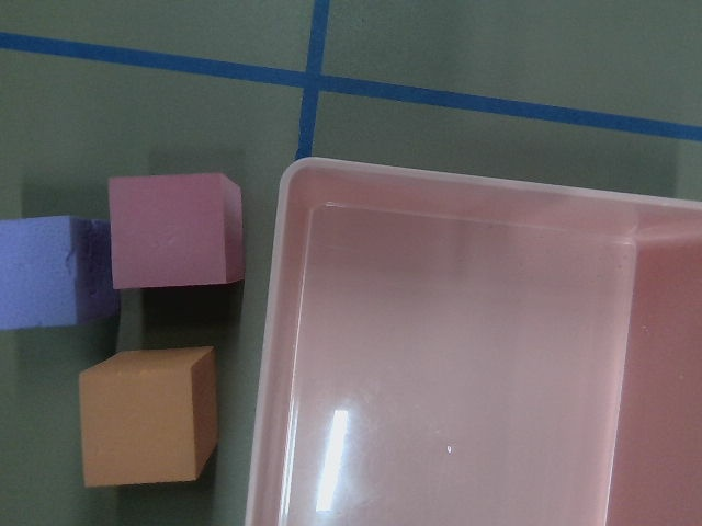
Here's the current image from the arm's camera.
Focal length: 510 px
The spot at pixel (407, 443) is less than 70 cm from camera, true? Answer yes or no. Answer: yes
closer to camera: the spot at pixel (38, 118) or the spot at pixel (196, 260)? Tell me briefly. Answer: The spot at pixel (196, 260), I think.
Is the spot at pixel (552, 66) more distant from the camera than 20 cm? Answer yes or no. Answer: yes
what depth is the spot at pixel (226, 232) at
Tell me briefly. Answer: The camera is 27.9 cm from the spot at pixel (226, 232).
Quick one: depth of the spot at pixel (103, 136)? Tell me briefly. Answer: I'd estimate 32.7 cm.
